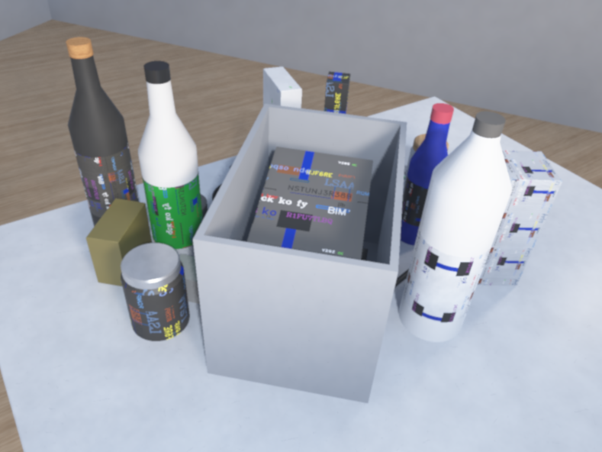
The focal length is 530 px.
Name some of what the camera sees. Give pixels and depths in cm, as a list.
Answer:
- bottle (98, 136): 72.7 cm
- book (313, 203): 65.6 cm
- jar (155, 292): 63.1 cm

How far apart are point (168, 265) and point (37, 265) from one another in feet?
0.899

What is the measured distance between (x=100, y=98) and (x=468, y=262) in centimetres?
52.4

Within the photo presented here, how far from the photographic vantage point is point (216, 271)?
54.0 cm

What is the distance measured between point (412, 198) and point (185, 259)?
0.353m

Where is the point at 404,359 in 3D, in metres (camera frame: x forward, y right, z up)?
(0.687, 0.134, -0.173)

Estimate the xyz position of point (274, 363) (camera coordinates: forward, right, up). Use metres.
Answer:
(0.620, -0.031, -0.161)

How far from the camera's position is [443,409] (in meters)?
0.633

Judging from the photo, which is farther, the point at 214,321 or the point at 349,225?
the point at 349,225

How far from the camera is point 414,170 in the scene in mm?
786

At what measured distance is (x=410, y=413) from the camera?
62.7 centimetres

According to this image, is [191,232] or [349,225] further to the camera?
[191,232]

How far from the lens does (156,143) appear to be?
0.670 meters

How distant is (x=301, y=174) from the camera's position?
27.12 inches

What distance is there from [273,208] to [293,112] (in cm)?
16.5

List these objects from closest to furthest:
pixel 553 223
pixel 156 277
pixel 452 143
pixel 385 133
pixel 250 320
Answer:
pixel 250 320 < pixel 156 277 < pixel 385 133 < pixel 553 223 < pixel 452 143

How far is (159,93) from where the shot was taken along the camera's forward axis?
64.1cm

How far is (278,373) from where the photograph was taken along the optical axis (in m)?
0.630
